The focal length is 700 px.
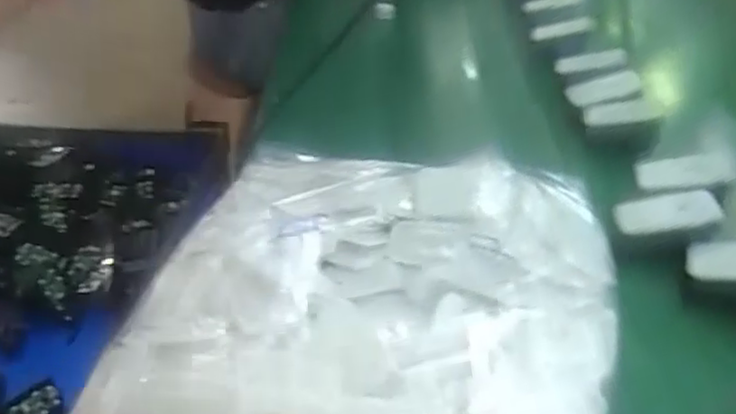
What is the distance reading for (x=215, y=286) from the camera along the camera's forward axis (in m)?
0.44

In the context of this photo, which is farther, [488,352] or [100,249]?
[100,249]

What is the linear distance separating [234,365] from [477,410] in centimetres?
13.7

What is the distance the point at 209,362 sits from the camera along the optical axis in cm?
39.2

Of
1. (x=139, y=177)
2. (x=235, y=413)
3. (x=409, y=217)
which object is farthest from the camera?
(x=139, y=177)

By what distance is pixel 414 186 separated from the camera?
0.54m

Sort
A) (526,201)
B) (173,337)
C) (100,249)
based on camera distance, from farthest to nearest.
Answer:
(100,249) → (526,201) → (173,337)

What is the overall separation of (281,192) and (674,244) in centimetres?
28.8

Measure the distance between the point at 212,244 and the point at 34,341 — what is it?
34.1 cm

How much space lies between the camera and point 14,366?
635 millimetres

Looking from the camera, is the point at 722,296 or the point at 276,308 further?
the point at 722,296

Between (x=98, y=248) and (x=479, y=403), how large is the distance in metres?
0.54

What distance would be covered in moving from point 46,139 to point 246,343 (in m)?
0.63

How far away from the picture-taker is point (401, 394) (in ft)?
1.25

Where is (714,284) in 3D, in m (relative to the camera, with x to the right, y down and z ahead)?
(0.239, 0.055, 0.516)

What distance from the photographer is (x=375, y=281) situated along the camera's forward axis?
1.652ft

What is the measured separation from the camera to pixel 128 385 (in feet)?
1.27

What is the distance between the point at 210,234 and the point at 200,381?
0.12 meters

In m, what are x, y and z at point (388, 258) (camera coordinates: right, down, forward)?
(0.015, 0.039, 0.522)

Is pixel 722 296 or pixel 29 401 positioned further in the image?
pixel 29 401

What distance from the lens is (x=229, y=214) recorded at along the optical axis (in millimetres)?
502

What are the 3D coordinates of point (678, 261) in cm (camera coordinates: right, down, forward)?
(22.1, 4.1, 53.0)

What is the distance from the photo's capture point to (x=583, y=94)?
71.6cm
